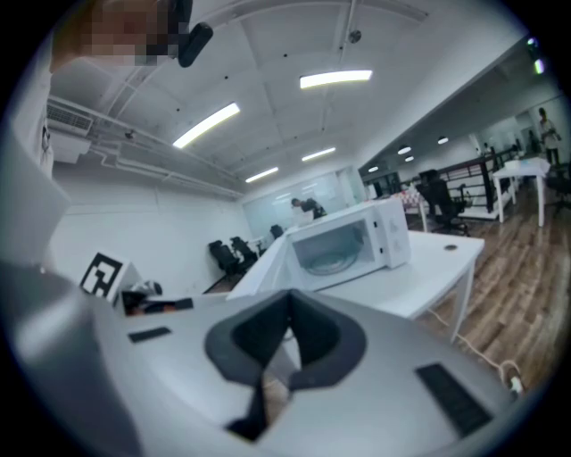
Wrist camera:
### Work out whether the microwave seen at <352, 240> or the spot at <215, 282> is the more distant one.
spot at <215, 282>

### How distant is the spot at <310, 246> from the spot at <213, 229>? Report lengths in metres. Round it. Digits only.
4.0

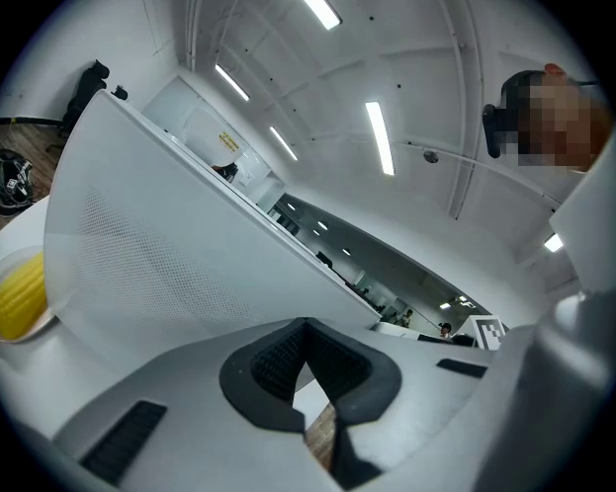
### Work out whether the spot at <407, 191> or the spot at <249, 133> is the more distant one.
spot at <249, 133>

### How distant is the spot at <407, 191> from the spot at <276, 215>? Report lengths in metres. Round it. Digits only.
3.3

